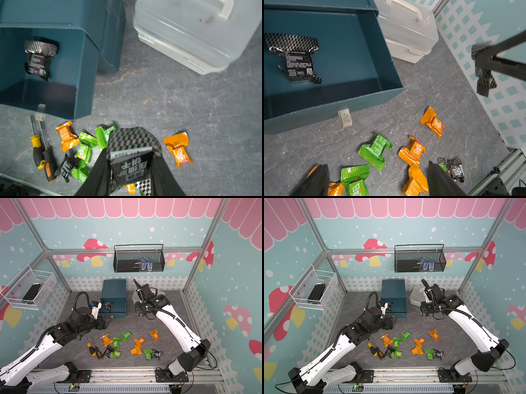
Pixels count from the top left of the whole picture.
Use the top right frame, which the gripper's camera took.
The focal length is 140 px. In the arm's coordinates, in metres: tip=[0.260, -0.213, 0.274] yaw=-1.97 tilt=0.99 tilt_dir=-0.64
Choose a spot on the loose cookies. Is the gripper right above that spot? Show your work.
Loose cookies: pixel (375, 149)
Spot straight below the gripper: (336, 173)
Offset right in the picture: about 0.087 m
Offset up in the picture: about 0.051 m
Picture right, in the arm's axes = (cos(yaw), sin(yaw)) = (cos(-1.97), sin(-1.97)) = (-0.389, -0.921)
Picture up, in the arm's axes = (-sin(yaw), cos(yaw)) = (0.921, -0.389)
Move = offset right * picture right + offset up * picture up = 0.087 * (-0.389, -0.921) + 0.051 * (0.921, -0.389) = (0.013, -0.100) m
Goal = tip + move = (0.260, -0.213) + (0.013, -0.100) = (0.273, -0.313) m
Length of the move = sqrt(0.013^2 + (-0.100)^2) = 0.101 m
Lined up (within 0.02 m)? 0.101 >= 0.02, so no
